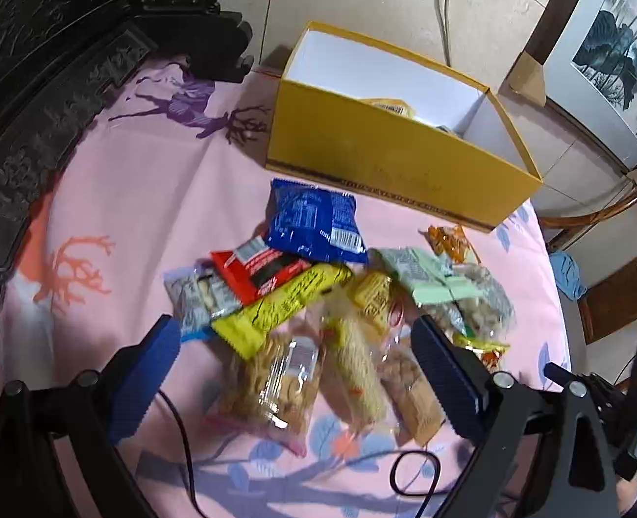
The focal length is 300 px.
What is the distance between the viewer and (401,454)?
0.226 metres

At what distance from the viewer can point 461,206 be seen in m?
0.347

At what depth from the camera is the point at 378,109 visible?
0.248 metres

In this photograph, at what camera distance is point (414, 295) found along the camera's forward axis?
23.1cm

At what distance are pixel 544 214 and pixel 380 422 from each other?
0.975 meters

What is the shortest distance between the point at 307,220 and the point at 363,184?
10.8 cm

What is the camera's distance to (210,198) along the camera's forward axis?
298 mm

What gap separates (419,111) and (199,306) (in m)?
0.468

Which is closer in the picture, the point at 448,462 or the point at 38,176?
the point at 38,176

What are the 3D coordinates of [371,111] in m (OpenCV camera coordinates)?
(0.051, -0.134, 0.251)

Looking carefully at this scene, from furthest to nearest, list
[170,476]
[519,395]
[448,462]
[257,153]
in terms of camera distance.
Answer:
1. [257,153]
2. [448,462]
3. [170,476]
4. [519,395]

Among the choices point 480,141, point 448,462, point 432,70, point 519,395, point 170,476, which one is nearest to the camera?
point 519,395

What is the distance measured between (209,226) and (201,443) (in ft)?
0.663

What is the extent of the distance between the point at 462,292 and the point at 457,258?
91 mm

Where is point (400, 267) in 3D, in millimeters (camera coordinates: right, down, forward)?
(74, 9, 264)

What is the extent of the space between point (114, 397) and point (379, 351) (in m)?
0.219

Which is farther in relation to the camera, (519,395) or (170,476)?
(170,476)

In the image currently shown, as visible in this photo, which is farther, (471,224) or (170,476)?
(471,224)

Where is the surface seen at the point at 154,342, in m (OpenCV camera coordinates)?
(-0.055, 0.030, 0.088)

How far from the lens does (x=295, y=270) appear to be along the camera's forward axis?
0.859ft

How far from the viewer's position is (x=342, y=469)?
210 millimetres

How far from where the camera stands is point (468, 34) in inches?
14.89

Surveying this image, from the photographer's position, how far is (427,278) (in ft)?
0.846
